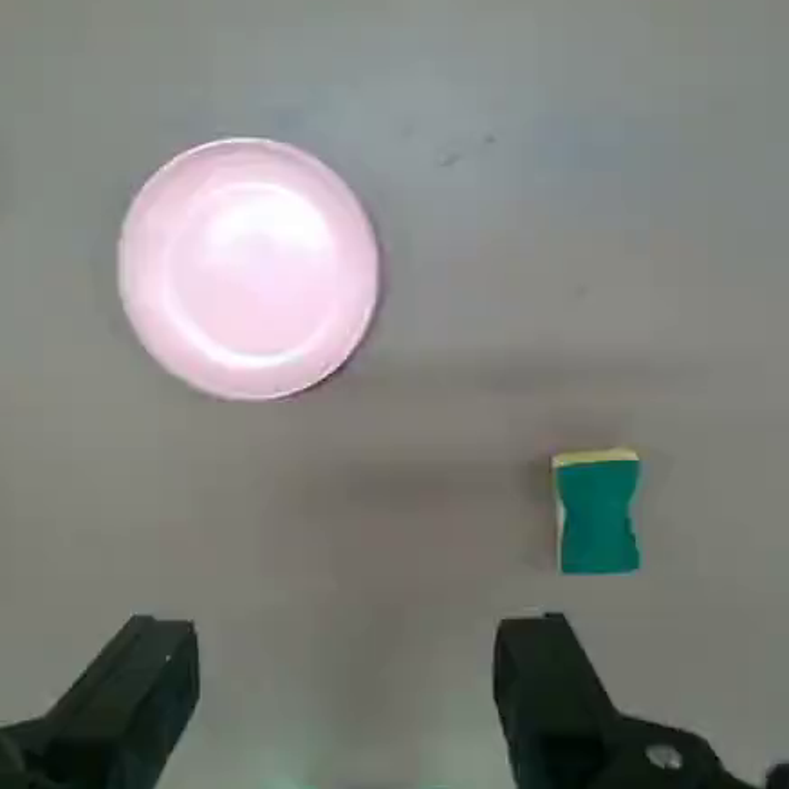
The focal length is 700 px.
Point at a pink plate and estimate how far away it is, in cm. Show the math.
Pixel: (250, 268)
Edges: (118, 269), (380, 269)
Apparent size = 380 − 118 = 262 px
Actual size ≈ 20.4 cm
Distance from the camera = focal length × actual size / apparent size = 700 × 20.4 / 262 = 54.5 cm
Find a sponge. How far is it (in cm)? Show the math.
Pixel: (598, 508)
Edges: (595, 450), (595, 575)
Apparent size = 575 − 450 = 125 px
Actual size ≈ 10.5 cm
Distance from the camera = focal length × actual size / apparent size = 700 × 10.5 / 125 = 58.8 cm
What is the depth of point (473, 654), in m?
0.644
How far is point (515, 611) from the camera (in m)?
0.633
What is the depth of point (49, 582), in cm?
63.4
